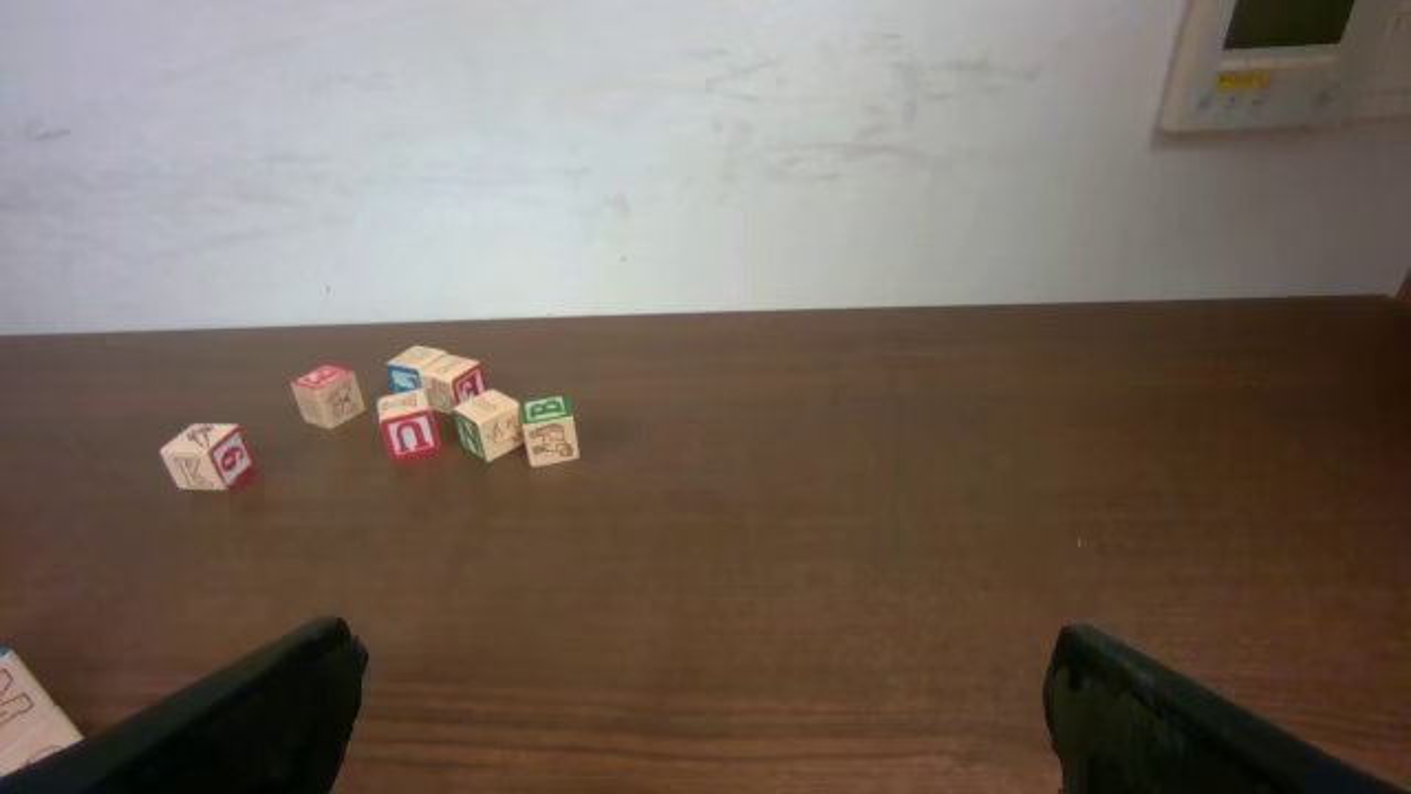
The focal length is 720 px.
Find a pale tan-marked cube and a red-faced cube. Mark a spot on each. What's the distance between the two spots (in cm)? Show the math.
Pale tan-marked cube: pixel (325, 389), depth ≈ 47.6 cm
Red-faced cube: pixel (404, 409), depth ≈ 44.1 cm
Difference across the image ≈ 6.9 cm
Depth difference = 47.6 − 44.1 = 3.5 cm
Total distance = √(difference across the image² + depth difference²) = √(6.9² + 3.5²) = 7.7 cm
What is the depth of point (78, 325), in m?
0.652
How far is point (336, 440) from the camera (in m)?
0.472
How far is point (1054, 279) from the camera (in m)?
0.609
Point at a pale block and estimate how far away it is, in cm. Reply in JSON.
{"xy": [453, 376], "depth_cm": 47.8}
